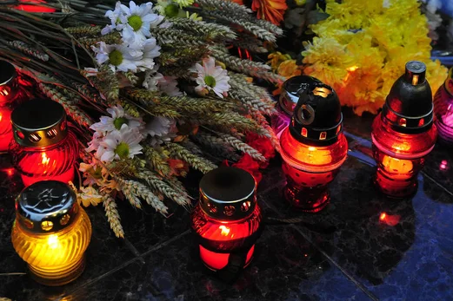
**What's the camera's distance to the white chrysanthemum flower at (x=115, y=121) in inches? Roughly is fine. Format: JSON**
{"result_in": 45}

**How far away does the red votive candle lantern at (x=404, y=134) sit from the point where this was shot in inches? Roughly is fine. Format: JSON**
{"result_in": 46}

**Compute the depth of the yellow flower cluster in camera coordinates. I need it in inches. Roughly is fine. Format: JSON**
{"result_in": 54}

**Calculate the distance from the yellow flower cluster at (x=366, y=33) to the red votive candle lantern at (x=404, y=134). I need it in inches. Roughly is fine. Format: JSON**
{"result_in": 10}

**Estimate, in the real 3D scene, the distance from the candle holder lid at (x=409, y=101) to pixel (x=150, y=180). I need it in inches. Roughly is fine. Format: JSON**
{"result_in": 13}

